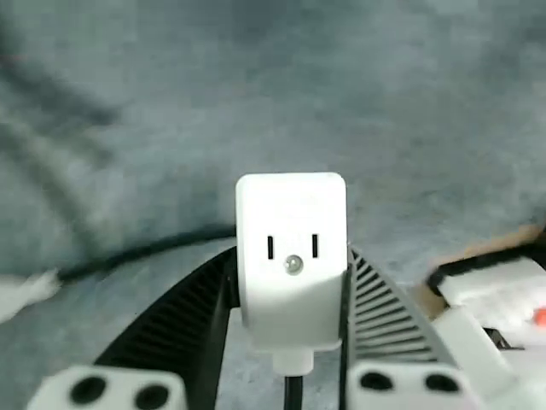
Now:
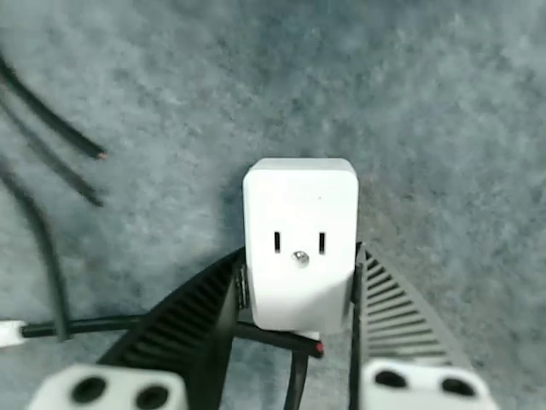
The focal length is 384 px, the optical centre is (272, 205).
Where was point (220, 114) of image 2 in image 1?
[205, 70]
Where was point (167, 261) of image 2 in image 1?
[179, 193]
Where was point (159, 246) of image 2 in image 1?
[170, 183]
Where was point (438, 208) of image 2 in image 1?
[373, 117]
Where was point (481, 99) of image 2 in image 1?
[397, 33]
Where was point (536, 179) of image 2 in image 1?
[435, 85]
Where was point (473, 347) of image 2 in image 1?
[402, 204]
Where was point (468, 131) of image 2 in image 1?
[389, 58]
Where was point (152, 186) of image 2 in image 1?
[156, 138]
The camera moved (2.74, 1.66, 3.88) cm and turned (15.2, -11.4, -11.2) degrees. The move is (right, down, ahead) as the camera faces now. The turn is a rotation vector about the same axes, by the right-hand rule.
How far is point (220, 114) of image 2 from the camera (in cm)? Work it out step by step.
Same point in image 1: (205, 70)
Lens distortion: small
With the camera's turn undone = (205, 70) rotated by (-15.2, 11.4, 11.2) degrees = (300, 175)
Shift in x = 300 - 220 = 80 px
Pixels from centre = 300 - 272 = 28 px
Depth = (focal length * move right - pixels from centre * move ahead) / shift = (384 * 2.74 - 28 * 3.88) / 80 = (1052.16 - 108.64) / 80 = 943.52 / 80 = 11.8 cm
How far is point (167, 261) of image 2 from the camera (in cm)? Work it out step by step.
Same point in image 1: (179, 193)
Lens distortion: small
With the camera's turn undone = (179, 193) rotated by (-15.2, 11.4, 11.2) degrees = (250, 285)
Shift in x = 250 - 167 = 83 px
Pixels from centre = 250 - 272 = -22 px
Depth = (focal length * move right - pixels from centre * move ahead) / shift = (384 * 2.74 - (-22) * 3.88) / 83 = (1052.16 - (-85.36)) / 83 = 1137.52 / 83 = 13.7 cm
